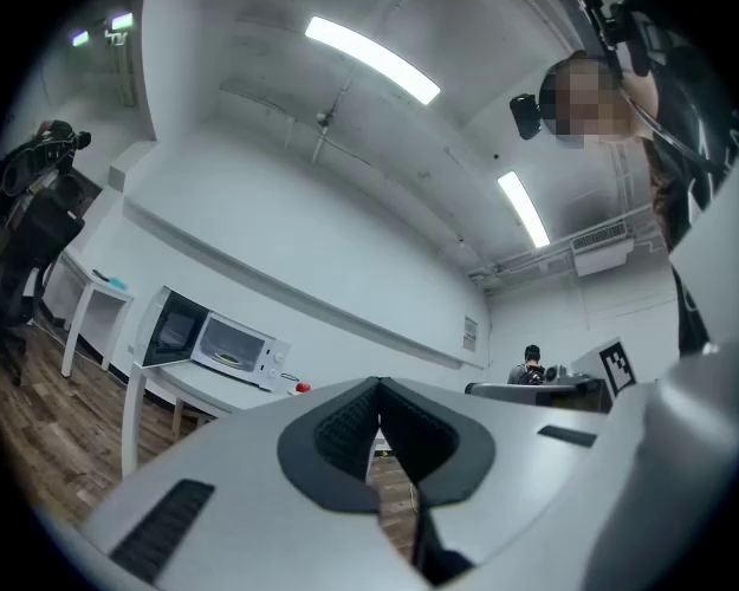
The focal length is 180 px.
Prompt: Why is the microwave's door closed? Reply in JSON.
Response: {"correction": "The microwave's door is not closed; it is standing open."}

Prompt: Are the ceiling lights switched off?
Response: No, they're lit.

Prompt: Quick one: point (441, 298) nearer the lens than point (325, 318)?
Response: No

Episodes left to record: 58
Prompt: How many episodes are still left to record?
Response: There are 58 episodes left to record.

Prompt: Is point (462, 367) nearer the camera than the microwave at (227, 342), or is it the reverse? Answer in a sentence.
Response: Weighing point (462, 367) against the microwave at (227, 342) for camera distance, the nearer is the microwave at (227, 342).

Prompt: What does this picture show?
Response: A fisheye view past a dark two-fingered gripper shows a white-walled room with a microwave on a white table, a wooden-looking floor and people at the right.

